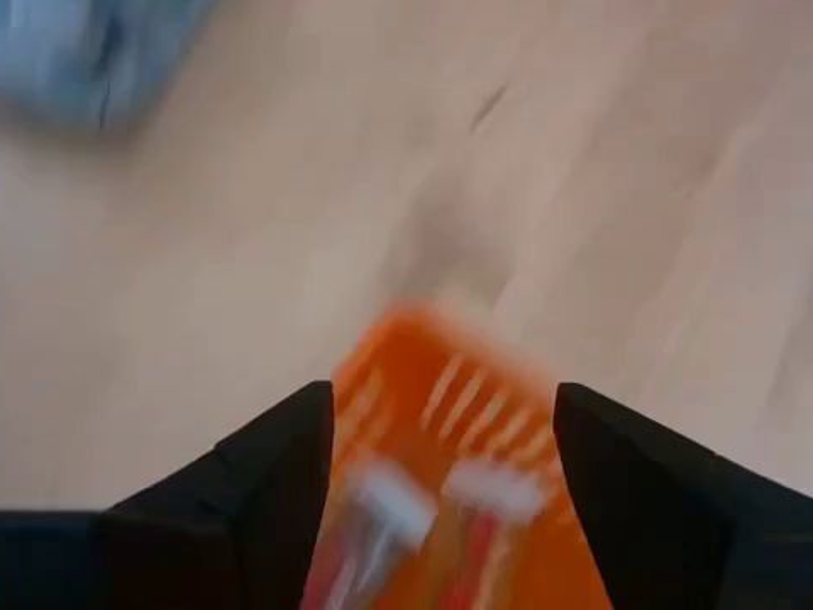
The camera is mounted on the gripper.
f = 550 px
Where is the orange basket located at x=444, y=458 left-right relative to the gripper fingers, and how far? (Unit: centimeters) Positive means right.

+0.8

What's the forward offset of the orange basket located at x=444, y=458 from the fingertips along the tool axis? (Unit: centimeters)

6.1

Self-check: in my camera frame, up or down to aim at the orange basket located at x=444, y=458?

down

